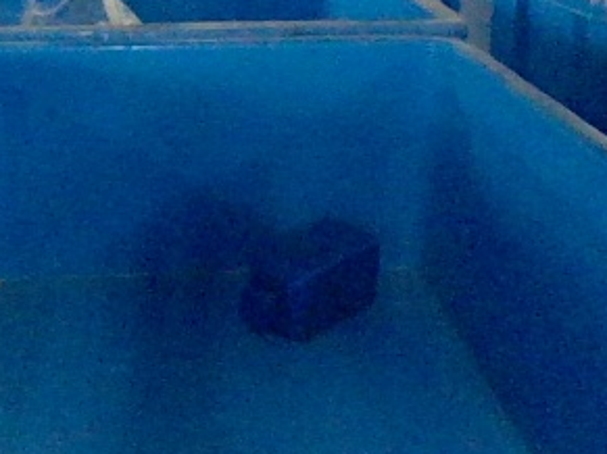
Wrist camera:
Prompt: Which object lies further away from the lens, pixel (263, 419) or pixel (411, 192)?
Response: Pixel (411, 192)

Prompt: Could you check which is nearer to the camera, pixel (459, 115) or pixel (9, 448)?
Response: Pixel (9, 448)

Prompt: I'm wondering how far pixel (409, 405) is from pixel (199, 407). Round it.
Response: 11cm

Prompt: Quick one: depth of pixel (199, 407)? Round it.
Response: 44cm

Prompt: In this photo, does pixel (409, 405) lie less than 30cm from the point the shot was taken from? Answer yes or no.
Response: No

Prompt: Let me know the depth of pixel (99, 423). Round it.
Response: 42cm

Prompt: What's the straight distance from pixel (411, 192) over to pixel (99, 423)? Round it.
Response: 24cm

